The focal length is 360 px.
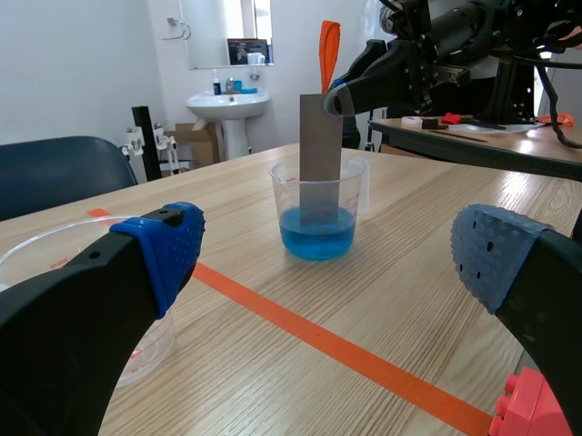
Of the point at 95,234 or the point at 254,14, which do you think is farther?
the point at 254,14

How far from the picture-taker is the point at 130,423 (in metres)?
0.198

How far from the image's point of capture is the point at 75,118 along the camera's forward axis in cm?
191.3

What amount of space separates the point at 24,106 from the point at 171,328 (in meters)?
2.037

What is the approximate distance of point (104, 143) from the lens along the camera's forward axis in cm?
69.4

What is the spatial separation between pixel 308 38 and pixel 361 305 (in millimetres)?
2757

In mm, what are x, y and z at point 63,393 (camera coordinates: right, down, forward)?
(-43, 32, 67)

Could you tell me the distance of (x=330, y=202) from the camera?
12.75 inches

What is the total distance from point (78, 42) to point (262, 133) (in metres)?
1.288

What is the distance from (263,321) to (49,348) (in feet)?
0.726

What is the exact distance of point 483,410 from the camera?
0.651ft

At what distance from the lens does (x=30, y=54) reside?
169.1 centimetres

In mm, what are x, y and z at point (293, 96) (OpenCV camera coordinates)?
(-7, -988, 2755)

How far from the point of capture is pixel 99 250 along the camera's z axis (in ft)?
0.270

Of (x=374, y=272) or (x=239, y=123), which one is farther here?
(x=239, y=123)

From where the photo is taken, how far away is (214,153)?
8.622 feet

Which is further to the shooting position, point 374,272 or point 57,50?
point 57,50

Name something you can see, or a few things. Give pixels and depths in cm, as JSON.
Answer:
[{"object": "plate", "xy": [321, 149], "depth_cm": 34.7}, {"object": "cup", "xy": [319, 213], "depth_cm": 32.9}]
